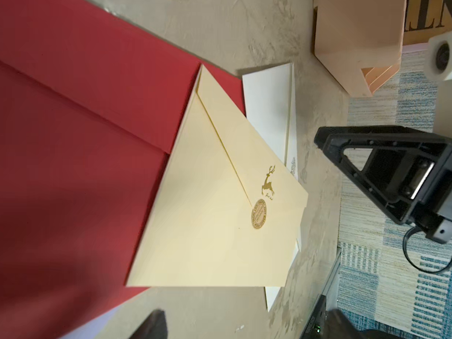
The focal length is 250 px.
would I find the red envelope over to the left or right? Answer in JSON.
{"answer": "left"}
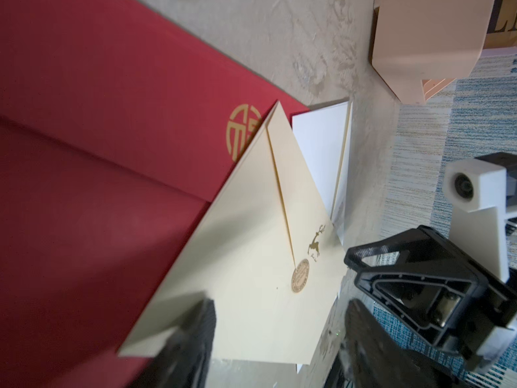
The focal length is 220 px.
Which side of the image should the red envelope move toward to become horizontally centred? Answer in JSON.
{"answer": "right"}
